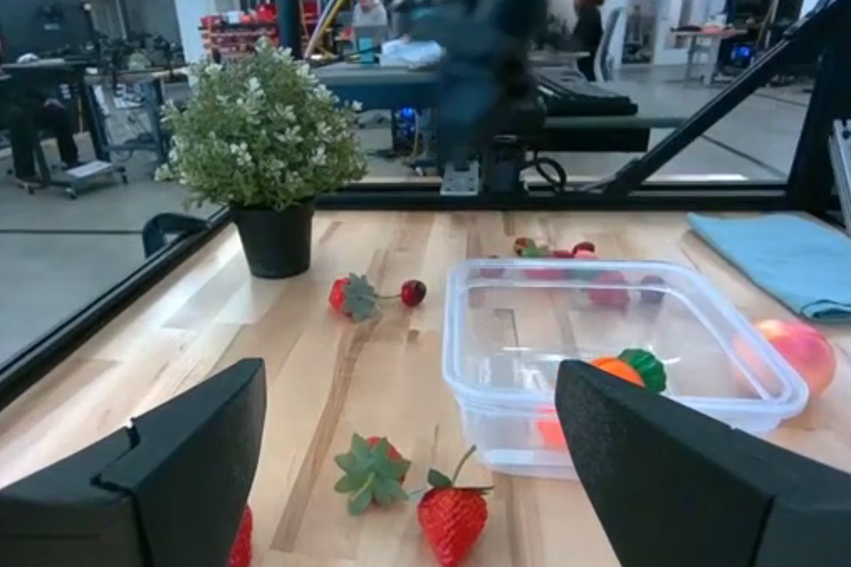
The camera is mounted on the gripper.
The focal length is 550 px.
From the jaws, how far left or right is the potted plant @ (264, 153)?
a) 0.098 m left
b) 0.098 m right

a)

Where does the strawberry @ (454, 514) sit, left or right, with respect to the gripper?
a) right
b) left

a)

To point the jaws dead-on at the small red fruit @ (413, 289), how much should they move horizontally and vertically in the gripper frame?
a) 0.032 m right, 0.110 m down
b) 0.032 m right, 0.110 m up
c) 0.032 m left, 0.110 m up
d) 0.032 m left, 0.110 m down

a)

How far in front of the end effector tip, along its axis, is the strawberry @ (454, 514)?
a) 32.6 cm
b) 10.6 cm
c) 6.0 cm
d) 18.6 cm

b)

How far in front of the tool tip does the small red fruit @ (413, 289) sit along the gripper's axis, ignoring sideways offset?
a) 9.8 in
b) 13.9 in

b)

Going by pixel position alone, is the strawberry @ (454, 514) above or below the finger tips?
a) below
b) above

a)

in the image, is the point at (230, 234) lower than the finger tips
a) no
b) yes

a)

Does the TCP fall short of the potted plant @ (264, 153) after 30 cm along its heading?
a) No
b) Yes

b)

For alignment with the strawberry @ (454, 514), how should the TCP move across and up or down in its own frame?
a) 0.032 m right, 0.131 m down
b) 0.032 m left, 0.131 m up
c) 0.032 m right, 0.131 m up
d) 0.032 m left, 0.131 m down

a)

